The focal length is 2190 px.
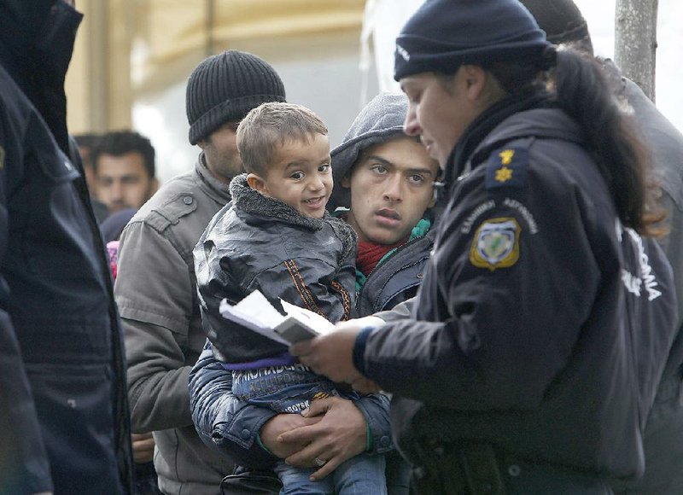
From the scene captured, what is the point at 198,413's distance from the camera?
617 centimetres

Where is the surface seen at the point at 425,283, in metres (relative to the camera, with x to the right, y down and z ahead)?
(0.18, 0.08, 4.80)

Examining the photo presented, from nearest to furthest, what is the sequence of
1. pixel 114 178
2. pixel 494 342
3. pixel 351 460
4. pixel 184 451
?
pixel 494 342 → pixel 351 460 → pixel 184 451 → pixel 114 178

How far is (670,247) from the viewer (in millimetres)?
5891

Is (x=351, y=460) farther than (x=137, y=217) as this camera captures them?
No

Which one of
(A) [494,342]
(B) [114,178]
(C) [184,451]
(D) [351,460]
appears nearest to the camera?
(A) [494,342]

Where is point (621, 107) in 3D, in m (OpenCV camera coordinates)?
(0.61, -0.31, 4.79)

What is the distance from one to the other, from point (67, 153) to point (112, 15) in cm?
1303

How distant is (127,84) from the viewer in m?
17.9

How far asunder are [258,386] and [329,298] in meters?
0.31

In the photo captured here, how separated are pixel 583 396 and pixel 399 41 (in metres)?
0.91

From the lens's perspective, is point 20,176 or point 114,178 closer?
point 20,176

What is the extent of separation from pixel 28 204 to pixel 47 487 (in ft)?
2.06

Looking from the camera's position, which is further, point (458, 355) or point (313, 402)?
point (313, 402)

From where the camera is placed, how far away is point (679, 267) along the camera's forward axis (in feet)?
19.4

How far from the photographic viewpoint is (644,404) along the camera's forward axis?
487cm

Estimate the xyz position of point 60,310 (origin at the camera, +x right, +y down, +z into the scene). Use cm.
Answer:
(-59, 13, 455)

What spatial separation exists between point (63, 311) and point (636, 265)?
1292 millimetres

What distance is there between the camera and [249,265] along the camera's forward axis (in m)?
5.91

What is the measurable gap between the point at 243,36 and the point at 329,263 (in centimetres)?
1123

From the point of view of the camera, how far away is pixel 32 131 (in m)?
4.50

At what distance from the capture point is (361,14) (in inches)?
646

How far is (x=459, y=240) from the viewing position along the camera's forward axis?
4.42m
